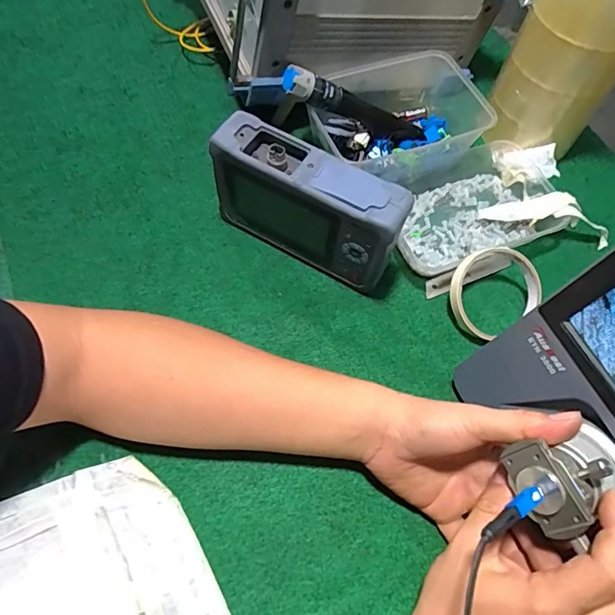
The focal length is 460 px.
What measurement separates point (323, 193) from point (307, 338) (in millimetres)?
130

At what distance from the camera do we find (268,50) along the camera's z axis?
1.443ft

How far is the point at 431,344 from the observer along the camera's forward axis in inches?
16.73

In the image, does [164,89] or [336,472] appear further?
[164,89]

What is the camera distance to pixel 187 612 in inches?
12.43

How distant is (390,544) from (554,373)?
0.17 m

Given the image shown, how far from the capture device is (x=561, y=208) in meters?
0.45

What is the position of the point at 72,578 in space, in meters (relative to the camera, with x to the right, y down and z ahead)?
(-0.155, 0.178, 0.305)

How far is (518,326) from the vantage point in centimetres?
32.6

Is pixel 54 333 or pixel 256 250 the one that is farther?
pixel 256 250

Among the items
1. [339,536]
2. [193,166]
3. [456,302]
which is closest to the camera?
[339,536]

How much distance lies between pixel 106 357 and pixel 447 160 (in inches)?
15.37

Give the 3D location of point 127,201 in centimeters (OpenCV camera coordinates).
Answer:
(-18.2, -10.7, 46.8)

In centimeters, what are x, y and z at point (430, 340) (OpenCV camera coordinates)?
(11.3, 3.0, 42.7)

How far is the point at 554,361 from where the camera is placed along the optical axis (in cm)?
30.9

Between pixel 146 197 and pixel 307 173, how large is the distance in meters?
0.20

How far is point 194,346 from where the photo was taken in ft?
1.10

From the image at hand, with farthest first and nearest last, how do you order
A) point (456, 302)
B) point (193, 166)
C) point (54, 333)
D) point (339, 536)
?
point (193, 166)
point (456, 302)
point (339, 536)
point (54, 333)

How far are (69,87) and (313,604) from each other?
578mm

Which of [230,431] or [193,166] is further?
[193,166]

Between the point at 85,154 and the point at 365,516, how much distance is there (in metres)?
0.45

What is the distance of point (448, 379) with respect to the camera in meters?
0.41

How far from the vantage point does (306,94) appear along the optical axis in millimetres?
437
